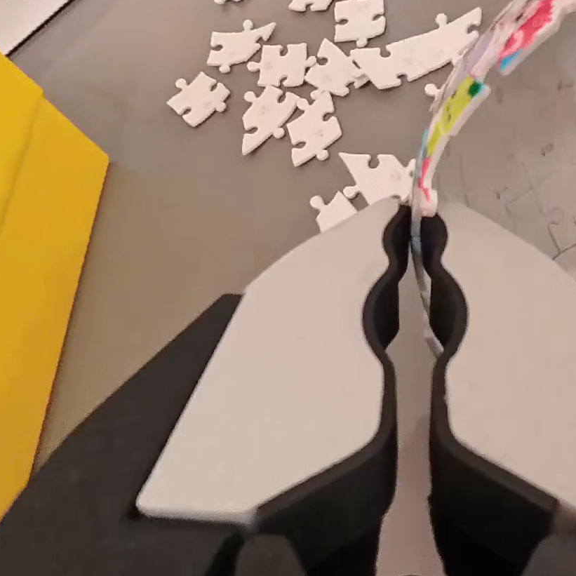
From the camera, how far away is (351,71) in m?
0.276

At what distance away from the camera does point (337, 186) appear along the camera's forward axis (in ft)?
0.852

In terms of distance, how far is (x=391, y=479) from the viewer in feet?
0.250

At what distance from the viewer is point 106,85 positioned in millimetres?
358

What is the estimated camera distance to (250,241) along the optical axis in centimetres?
27.1

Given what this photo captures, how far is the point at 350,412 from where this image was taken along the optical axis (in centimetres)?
7.6

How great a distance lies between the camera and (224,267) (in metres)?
0.271
